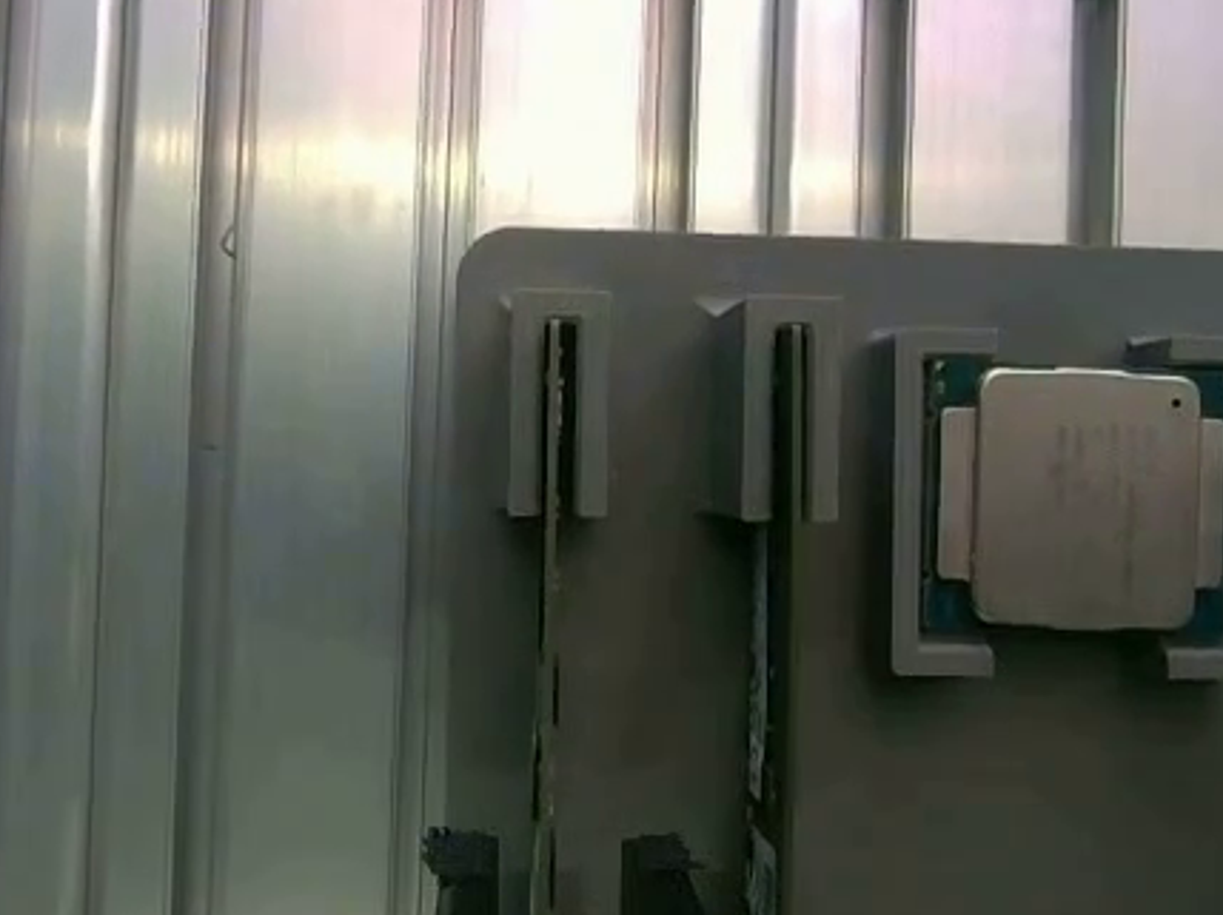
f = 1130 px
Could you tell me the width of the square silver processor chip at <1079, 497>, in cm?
3.8 centimeters wide.
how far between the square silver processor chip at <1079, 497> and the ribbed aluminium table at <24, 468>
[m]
They're about 0.182 meters apart.
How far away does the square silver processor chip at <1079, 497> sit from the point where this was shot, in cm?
Somewhere near 18.4 centimeters.
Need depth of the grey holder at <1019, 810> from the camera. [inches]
Approximately 7.7 inches.
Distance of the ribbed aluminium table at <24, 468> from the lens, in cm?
I'd say 20.0 centimeters.
